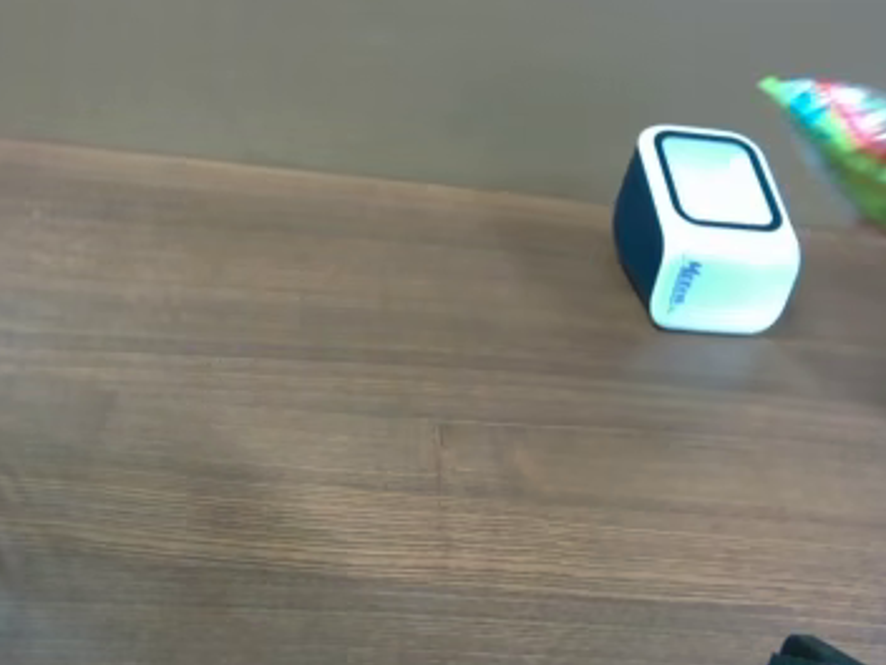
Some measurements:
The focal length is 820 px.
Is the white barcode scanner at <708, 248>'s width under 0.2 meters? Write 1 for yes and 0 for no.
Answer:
1
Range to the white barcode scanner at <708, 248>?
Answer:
48.0 centimeters
